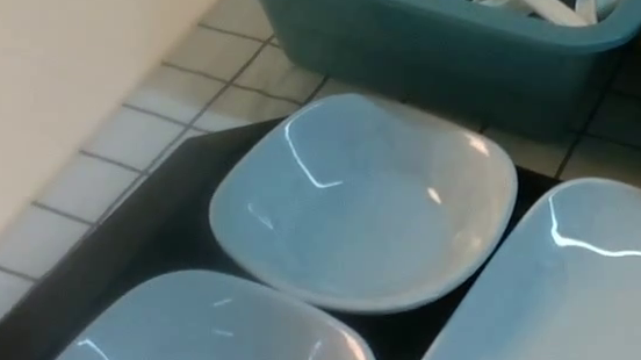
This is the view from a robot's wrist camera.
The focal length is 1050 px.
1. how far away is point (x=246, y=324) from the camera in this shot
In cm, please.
43.4
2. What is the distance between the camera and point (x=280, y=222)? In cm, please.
49.7
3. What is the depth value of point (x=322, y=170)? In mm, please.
516
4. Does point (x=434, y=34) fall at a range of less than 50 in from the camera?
yes
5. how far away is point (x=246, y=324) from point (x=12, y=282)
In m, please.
0.129
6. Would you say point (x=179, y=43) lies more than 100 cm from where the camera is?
no
